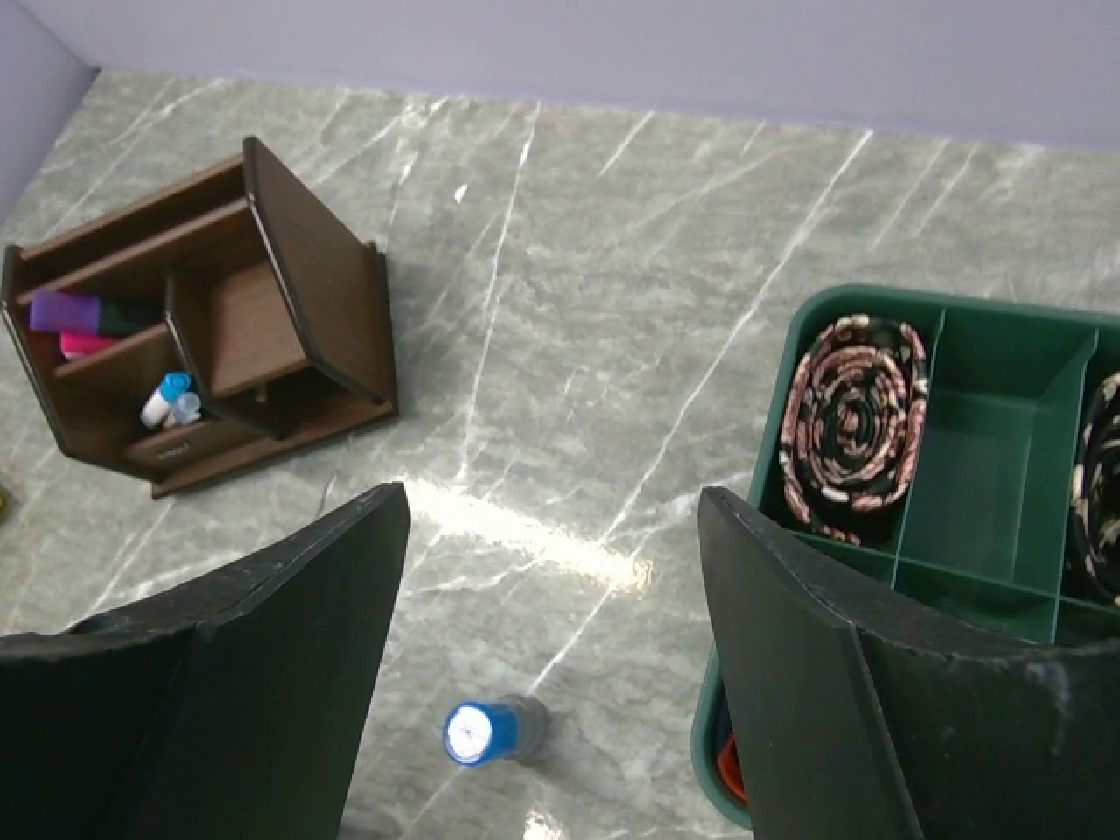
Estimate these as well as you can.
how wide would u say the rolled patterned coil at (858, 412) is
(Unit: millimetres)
About 60 mm across.
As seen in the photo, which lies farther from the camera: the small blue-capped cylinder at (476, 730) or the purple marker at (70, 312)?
The purple marker is farther.
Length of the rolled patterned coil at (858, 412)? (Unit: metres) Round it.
Roughly 0.10 m at its longest.
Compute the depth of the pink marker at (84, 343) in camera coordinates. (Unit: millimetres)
Close to 425 mm.
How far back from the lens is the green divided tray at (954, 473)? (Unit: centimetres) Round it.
It's 36 cm away.
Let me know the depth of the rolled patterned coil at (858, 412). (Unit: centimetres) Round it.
Roughly 35 cm from the viewpoint.
